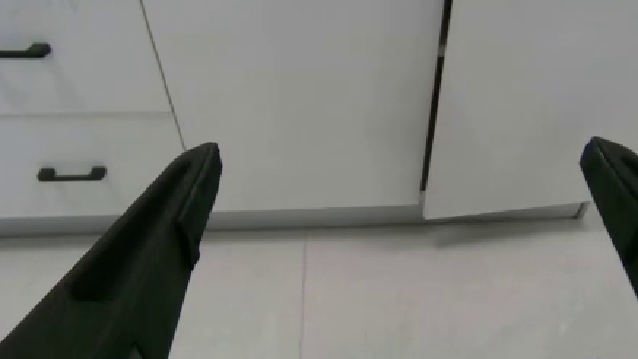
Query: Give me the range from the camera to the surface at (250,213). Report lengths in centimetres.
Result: Roughly 92.8 centimetres from the viewpoint.
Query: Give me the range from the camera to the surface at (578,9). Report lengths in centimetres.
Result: Roughly 61.0 centimetres from the viewpoint.
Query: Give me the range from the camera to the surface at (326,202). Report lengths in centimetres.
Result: Roughly 85.0 centimetres from the viewpoint.
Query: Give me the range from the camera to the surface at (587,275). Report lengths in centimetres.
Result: Roughly 85.3 centimetres from the viewpoint.
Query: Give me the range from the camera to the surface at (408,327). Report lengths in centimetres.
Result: Roughly 80.8 centimetres from the viewpoint.
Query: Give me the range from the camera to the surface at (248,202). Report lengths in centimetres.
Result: Roughly 85.4 centimetres from the viewpoint.
